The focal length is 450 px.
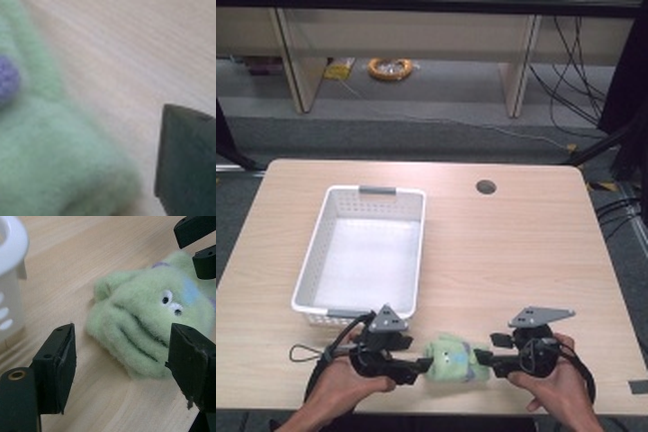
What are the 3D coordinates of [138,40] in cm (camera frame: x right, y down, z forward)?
(1.0, -2.5, 17.0)

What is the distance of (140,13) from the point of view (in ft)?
0.575

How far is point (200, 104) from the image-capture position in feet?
0.513

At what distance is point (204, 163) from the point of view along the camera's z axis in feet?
0.267

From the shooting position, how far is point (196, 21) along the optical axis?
0.563ft

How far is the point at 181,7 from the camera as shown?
175 mm

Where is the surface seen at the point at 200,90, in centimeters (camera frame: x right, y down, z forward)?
(3.0, -0.6, 15.9)

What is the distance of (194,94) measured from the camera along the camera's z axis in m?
0.158

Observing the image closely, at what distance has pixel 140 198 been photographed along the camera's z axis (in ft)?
0.471

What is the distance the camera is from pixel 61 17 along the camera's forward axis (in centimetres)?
17.8

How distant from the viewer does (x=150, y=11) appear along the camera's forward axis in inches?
6.92
